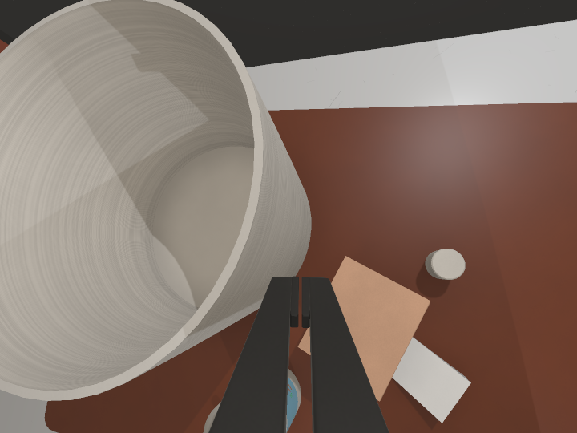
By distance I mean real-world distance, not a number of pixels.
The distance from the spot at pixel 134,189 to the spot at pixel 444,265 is 0.313 metres.
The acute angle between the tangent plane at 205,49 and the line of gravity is 3°.
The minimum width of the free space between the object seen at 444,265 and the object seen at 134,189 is 0.109 metres.
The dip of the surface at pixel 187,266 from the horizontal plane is 0°.
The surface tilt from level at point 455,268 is 0°.
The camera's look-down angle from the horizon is 73°.
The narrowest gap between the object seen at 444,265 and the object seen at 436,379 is 0.057 metres.
